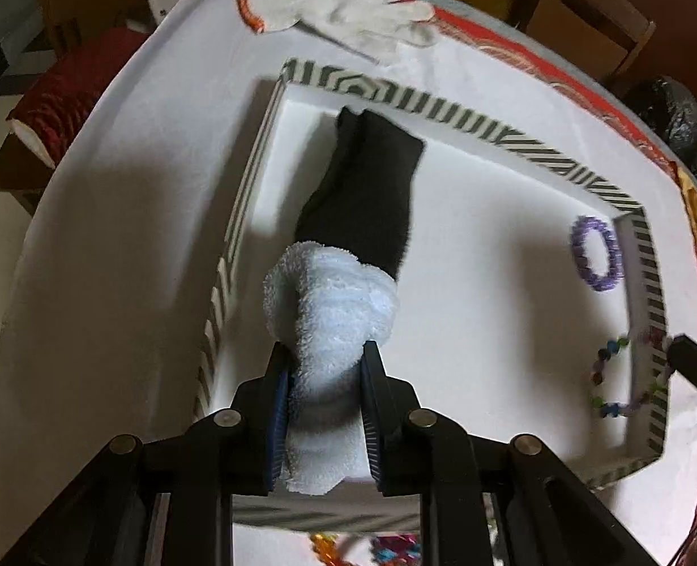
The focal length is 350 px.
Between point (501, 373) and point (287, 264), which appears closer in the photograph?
point (287, 264)

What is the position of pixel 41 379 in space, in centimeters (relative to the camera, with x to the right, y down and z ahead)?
(-15.3, 5.2, 11.9)

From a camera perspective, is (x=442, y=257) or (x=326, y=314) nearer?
(x=326, y=314)

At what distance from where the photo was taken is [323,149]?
193 millimetres

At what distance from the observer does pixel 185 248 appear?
160 millimetres

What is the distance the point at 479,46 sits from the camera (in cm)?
29.6

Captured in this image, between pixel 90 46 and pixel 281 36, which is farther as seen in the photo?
pixel 90 46

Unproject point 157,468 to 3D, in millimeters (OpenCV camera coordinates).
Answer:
(-43, 43, 63)

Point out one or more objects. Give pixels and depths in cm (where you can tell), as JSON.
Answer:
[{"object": "wooden chair", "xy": [587, 19]}, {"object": "white work glove", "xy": [349, 9], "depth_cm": 23.9}, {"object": "rolled white towel", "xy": [332, 312], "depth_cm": 10.8}, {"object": "rolled black cloth", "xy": [367, 188], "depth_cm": 16.0}, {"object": "black bag", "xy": [679, 115]}]

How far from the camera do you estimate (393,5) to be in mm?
263

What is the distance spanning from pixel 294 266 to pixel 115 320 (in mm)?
102

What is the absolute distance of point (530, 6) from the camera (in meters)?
0.523

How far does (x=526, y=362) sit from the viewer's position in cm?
19.2

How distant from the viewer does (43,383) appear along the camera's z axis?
4.69 inches

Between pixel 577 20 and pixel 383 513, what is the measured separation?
974 mm

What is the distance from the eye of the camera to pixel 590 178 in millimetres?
222

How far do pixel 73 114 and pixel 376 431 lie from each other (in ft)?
2.532

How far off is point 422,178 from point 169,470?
19.9 cm
